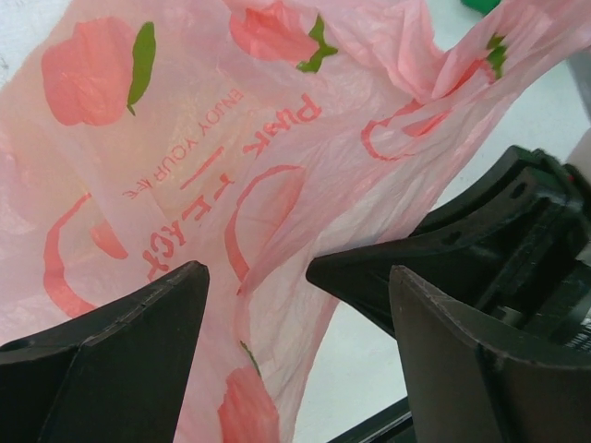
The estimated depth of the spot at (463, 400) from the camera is 7.5 cm.
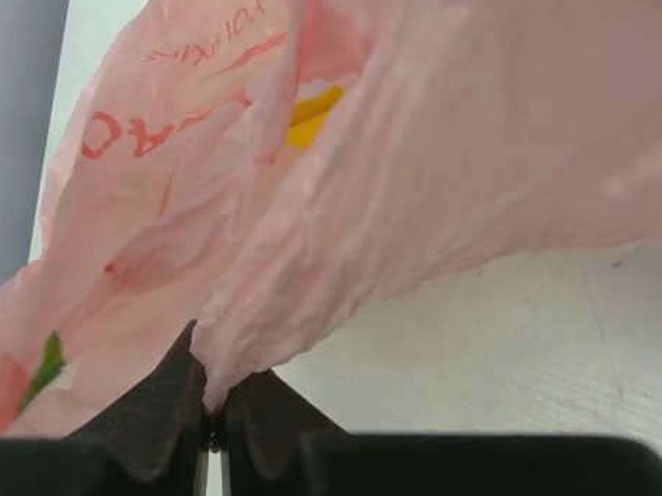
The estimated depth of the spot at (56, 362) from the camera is 16.2 cm.
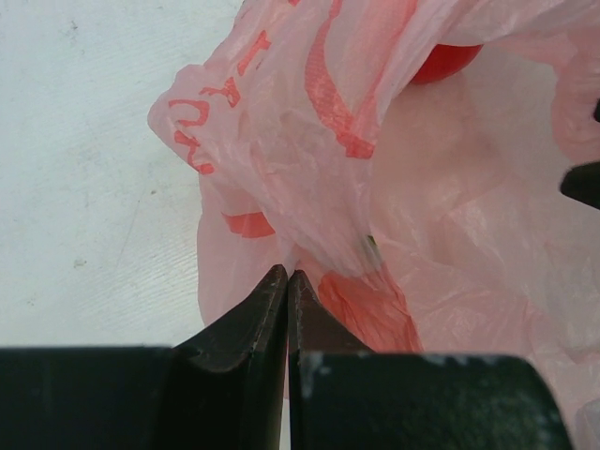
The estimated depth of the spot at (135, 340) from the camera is 28.1 cm.
